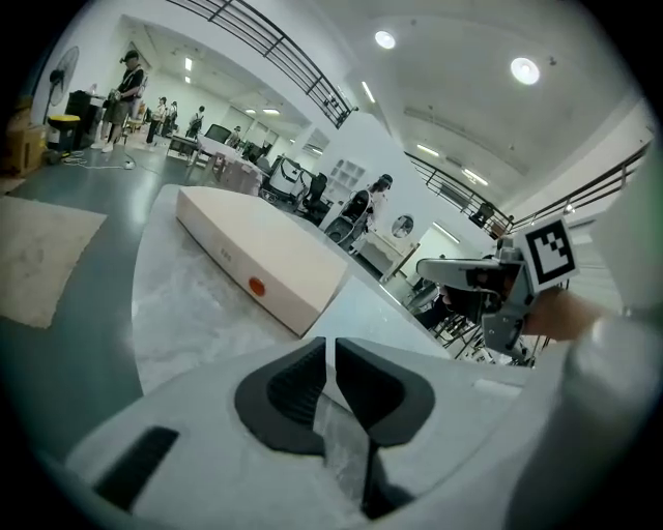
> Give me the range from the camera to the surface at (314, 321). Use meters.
About 0.19 meters
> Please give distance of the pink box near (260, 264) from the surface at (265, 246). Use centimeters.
About 5 centimeters
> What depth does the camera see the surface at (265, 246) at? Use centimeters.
About 23 centimeters
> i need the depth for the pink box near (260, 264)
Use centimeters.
About 19 centimeters
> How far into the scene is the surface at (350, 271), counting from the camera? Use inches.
About 21 inches
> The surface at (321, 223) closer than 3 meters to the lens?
Nope
